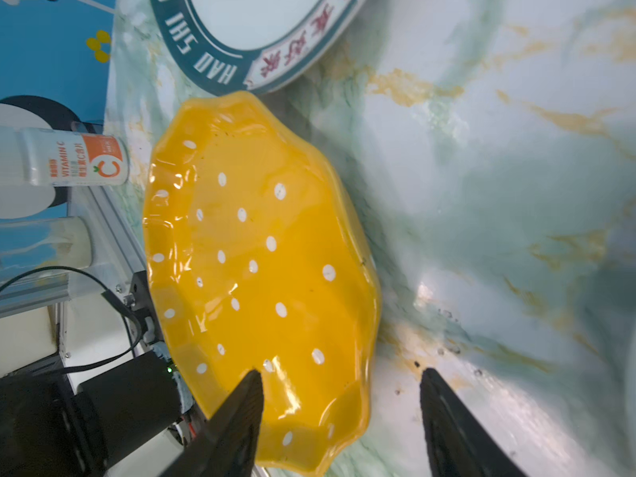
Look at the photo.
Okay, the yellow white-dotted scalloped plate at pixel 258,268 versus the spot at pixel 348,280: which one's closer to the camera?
spot at pixel 348,280
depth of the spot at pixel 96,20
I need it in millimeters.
283
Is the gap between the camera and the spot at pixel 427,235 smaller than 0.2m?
Yes
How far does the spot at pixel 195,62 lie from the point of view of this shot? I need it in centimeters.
15.2
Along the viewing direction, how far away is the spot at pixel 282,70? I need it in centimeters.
11.9
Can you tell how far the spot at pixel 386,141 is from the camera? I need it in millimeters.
110
